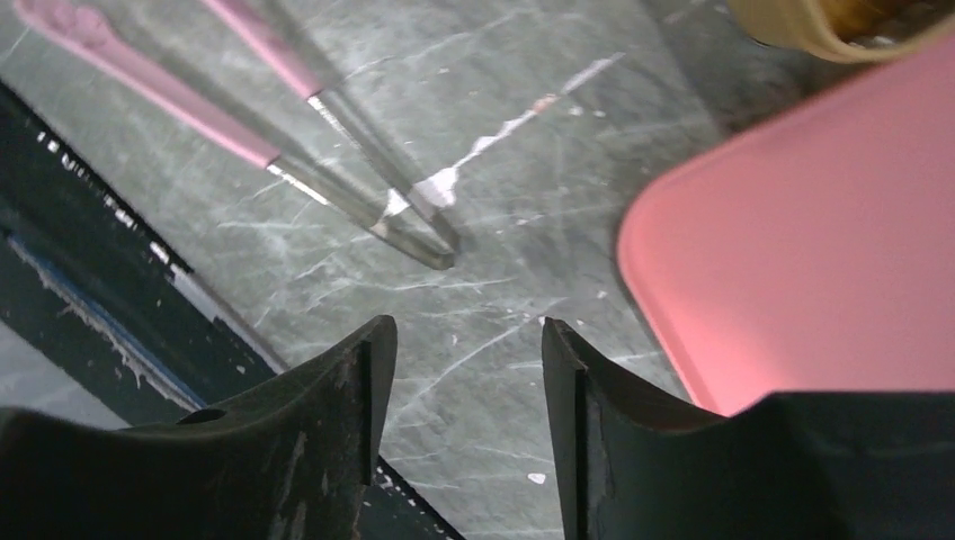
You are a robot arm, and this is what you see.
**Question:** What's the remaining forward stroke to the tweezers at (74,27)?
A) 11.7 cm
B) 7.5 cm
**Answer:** A)

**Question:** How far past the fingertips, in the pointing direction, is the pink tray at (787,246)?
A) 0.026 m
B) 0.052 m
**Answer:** B)

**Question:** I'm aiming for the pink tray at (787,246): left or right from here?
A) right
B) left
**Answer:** A)

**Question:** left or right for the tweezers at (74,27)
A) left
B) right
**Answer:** A)

